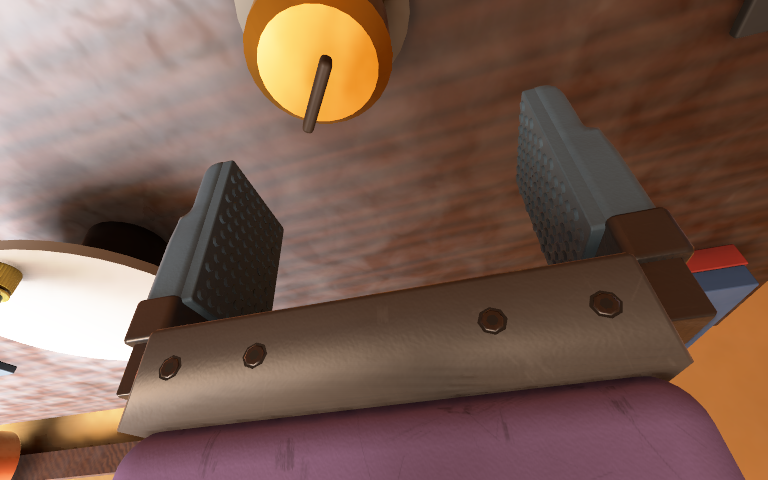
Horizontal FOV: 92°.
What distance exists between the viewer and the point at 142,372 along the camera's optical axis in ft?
0.237

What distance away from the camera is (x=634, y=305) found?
58 millimetres

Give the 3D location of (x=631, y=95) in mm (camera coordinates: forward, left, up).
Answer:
(267, -178, 104)

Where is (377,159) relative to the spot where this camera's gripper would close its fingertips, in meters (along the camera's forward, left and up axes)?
(0.171, 0.005, 0.041)

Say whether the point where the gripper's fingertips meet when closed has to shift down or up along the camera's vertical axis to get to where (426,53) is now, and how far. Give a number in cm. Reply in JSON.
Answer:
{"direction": "up", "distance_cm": 9.4}

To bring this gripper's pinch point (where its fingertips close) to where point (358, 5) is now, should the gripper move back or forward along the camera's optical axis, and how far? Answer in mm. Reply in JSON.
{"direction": "forward", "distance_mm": 23}

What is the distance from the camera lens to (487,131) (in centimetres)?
28.5

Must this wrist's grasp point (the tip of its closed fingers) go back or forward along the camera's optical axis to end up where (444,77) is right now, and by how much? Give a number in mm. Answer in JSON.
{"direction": "forward", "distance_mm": 119}

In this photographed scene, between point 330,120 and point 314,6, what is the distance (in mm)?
52

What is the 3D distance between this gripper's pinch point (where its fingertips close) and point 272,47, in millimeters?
81

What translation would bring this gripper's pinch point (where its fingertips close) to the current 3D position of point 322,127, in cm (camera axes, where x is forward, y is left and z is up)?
(14.5, 4.5, 5.9)

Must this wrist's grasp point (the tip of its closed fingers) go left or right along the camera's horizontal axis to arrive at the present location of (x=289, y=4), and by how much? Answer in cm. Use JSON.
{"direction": "left", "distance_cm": 3.7}

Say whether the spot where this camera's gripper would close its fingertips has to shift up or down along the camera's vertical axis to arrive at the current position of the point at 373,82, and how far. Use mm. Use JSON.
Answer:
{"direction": "up", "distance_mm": 50}

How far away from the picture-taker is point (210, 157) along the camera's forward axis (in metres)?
0.289

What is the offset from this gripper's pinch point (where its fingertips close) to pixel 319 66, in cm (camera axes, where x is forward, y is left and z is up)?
(1.3, 2.4, 4.2)

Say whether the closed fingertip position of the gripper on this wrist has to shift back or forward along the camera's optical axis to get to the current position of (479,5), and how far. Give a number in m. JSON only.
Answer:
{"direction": "forward", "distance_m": 0.086}

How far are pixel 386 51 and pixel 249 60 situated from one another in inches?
2.45

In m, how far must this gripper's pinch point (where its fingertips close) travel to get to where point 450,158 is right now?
0.188

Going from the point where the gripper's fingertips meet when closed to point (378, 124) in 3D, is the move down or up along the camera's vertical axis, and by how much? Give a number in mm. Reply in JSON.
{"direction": "up", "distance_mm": 61}
